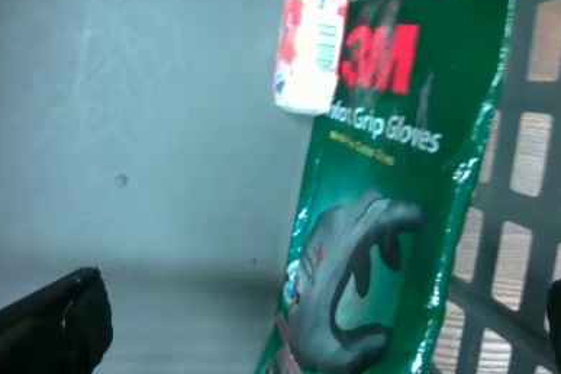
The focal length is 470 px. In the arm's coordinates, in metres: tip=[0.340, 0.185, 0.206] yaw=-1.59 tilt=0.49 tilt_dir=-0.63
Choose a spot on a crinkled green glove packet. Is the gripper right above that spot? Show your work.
Crinkled green glove packet: pixel (397, 144)
Where the gripper would land: (240, 162)
Offset right in the image ≈ 0.052 m
Offset up in the image ≈ 0.021 m
Image right, in the arm's axes = (cos(yaw), sin(yaw)) = (cos(-1.59), sin(-1.59)) = (-0.019, -1.000)
Image up, in the arm's axes = (-sin(yaw), cos(yaw)) = (1.000, -0.019)
Move = offset right × image right + offset up × image up = 0.052 × (-0.019, -1.000) + 0.021 × (1.000, -0.019) = (0.020, -0.052) m
Target = tip + move = (0.340, 0.185) + (0.020, -0.052) = (0.360, 0.133) m
Length of the move = √(0.020² + (-0.052)²) = 0.056 m
Lined up (within 0.02 m)? 0.056 ≥ 0.02, so no
